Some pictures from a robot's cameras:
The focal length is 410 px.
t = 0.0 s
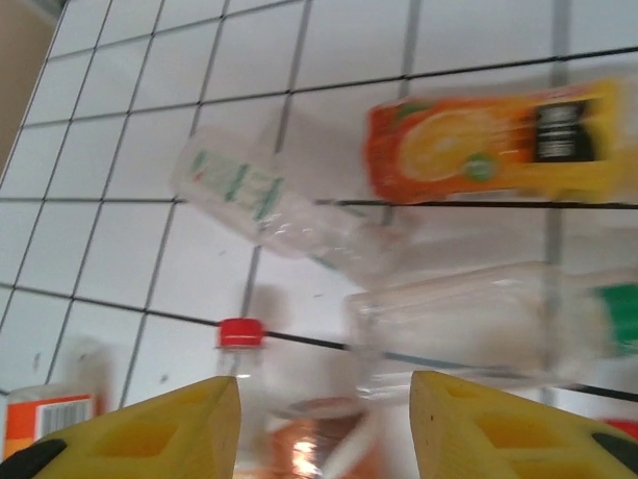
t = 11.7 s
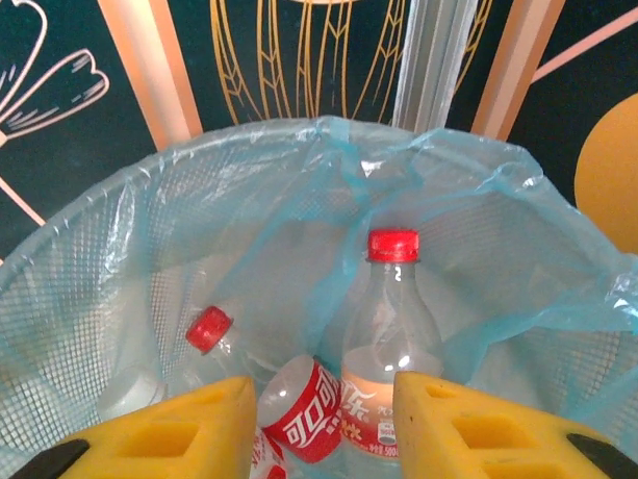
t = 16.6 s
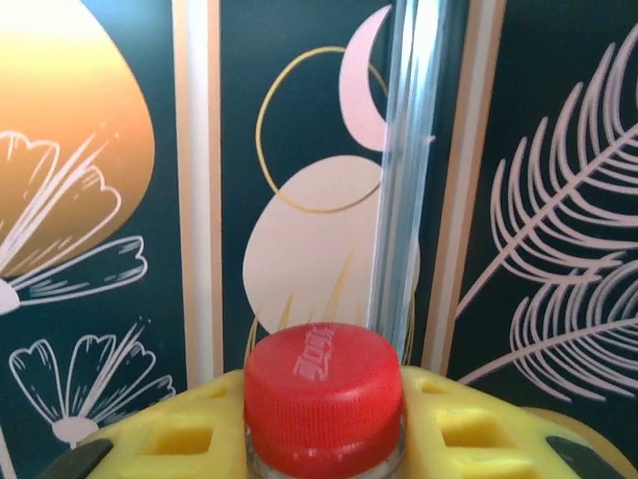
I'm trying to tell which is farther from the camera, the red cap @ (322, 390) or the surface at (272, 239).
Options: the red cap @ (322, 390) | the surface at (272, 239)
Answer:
the surface at (272, 239)
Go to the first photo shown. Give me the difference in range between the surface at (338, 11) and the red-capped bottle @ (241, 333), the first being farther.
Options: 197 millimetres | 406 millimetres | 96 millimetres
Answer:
96 millimetres
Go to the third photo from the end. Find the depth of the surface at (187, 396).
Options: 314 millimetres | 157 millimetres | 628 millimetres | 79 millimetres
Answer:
79 millimetres
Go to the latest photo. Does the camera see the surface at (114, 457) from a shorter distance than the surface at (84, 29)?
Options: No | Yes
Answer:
Yes
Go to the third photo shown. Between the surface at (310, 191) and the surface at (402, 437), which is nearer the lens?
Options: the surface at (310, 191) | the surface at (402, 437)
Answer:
the surface at (402, 437)
